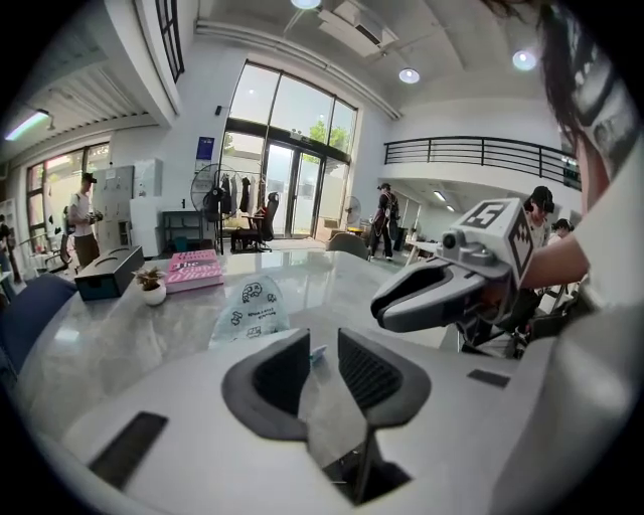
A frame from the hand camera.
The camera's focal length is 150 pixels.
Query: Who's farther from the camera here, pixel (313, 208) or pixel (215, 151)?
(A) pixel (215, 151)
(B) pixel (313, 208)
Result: B
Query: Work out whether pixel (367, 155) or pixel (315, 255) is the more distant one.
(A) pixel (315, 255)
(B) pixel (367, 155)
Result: B
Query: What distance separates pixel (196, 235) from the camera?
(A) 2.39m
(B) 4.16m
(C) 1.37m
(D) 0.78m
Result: A
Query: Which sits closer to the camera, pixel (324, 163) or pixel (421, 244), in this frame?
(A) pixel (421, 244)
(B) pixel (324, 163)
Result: A
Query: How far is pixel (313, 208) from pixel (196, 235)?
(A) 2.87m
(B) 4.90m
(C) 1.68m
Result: A
